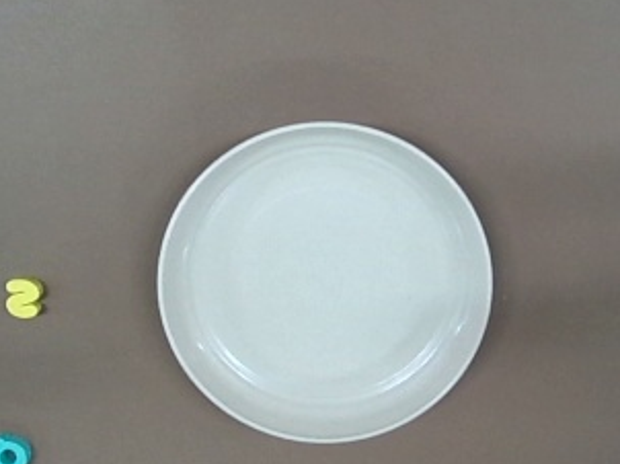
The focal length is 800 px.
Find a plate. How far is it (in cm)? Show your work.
Location: (325, 259)
Endpoints: (159, 283), (491, 283)
Size in pixels = 491 - 159 = 332 px
Real size: about 19.7 cm
Distance = focal length * real size / size in pixels = 800 * 19.7 / 332 = 47.5 cm
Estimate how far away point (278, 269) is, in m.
0.488
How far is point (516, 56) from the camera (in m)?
0.465
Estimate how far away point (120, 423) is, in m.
0.513
